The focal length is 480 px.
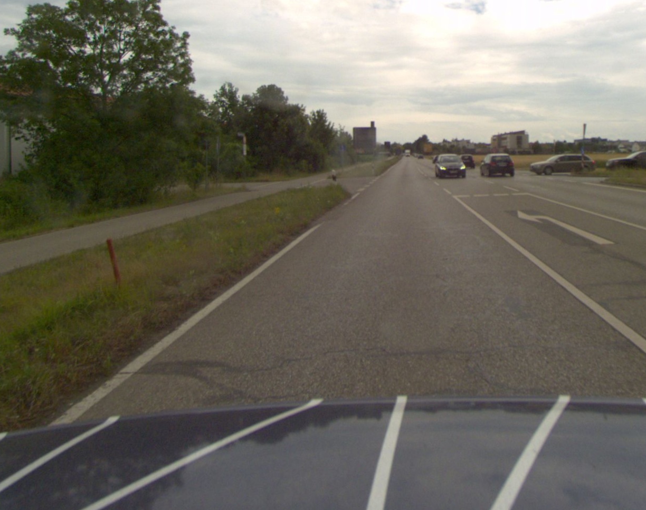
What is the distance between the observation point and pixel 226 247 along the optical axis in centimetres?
931

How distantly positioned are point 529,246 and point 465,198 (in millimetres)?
9612

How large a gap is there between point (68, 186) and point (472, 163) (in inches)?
1534

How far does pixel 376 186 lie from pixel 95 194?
13.0 m

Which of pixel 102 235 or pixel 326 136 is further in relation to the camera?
pixel 326 136

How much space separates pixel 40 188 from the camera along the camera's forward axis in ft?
53.0

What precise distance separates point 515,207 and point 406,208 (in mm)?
3410

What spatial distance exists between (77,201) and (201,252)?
379 inches

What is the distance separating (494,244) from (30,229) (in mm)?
11612

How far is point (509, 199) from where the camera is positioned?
16.3 m

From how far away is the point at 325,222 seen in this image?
12.8m

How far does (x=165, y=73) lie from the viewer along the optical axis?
62.0ft

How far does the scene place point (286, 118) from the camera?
4282 centimetres

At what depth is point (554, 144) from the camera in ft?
126

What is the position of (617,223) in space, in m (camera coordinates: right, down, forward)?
(6.61, -0.61, 9.94)

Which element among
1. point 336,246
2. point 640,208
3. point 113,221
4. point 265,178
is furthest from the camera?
point 265,178

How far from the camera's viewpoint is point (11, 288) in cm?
786

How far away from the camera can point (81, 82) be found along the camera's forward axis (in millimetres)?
17881

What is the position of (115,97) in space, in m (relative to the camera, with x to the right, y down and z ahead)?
(-7.47, -5.88, 18.42)

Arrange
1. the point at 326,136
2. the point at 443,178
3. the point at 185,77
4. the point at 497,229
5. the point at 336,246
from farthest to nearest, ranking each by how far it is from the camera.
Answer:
1. the point at 326,136
2. the point at 443,178
3. the point at 185,77
4. the point at 497,229
5. the point at 336,246

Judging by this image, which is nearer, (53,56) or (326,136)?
(53,56)

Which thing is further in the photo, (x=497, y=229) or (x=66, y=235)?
(x=66, y=235)

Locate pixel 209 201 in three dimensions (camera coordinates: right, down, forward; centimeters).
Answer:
(-447, -230, 2068)
